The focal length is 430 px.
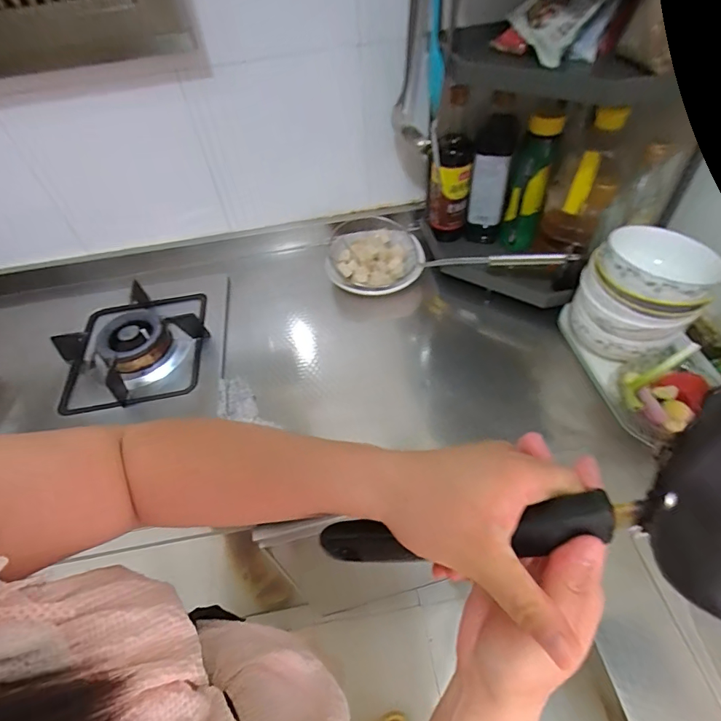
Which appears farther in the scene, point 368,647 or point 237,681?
point 368,647

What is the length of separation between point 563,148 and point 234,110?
62.3cm

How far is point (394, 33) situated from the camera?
0.872 meters

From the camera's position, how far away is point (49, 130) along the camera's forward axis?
2.468 ft

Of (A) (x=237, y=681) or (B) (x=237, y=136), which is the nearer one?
(A) (x=237, y=681)

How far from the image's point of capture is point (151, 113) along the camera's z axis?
2.510 ft

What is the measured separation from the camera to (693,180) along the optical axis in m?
0.615

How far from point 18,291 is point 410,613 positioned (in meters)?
1.230

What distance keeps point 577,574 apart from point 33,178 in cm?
108.7

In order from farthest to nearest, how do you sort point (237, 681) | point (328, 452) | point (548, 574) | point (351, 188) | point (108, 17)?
point (351, 188) → point (108, 17) → point (237, 681) → point (328, 452) → point (548, 574)

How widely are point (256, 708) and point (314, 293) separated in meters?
0.660

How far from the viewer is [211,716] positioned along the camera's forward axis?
25.6 cm

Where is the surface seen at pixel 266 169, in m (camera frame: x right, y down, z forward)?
(-0.241, -0.489, 1.092)

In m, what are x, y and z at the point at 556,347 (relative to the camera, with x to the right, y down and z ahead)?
(0.342, -0.023, 0.743)

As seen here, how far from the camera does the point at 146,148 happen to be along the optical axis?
84.9cm

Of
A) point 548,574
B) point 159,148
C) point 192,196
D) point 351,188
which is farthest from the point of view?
point 351,188

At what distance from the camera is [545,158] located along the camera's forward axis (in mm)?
734

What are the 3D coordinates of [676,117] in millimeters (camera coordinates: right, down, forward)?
(441, -339, 595)

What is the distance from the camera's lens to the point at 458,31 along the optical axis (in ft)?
2.163

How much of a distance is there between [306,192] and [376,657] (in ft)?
4.214

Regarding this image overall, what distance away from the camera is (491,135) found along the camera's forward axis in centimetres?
74.5

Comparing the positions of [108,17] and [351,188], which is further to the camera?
[351,188]

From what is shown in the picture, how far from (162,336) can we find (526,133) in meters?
0.722
